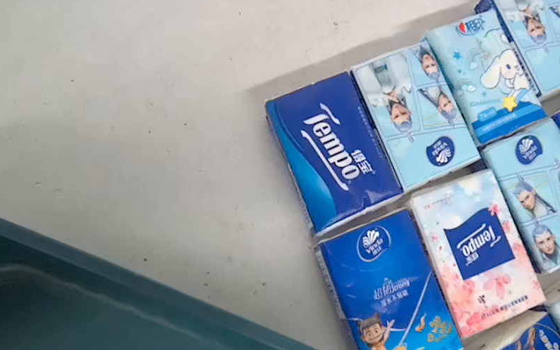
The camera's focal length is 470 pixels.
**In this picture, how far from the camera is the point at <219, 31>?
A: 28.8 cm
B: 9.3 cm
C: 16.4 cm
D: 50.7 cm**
A

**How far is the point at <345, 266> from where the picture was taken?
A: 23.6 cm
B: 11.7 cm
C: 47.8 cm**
A

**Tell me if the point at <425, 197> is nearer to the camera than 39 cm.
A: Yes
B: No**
A

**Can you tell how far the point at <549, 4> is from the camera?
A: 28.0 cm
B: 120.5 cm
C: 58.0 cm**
A

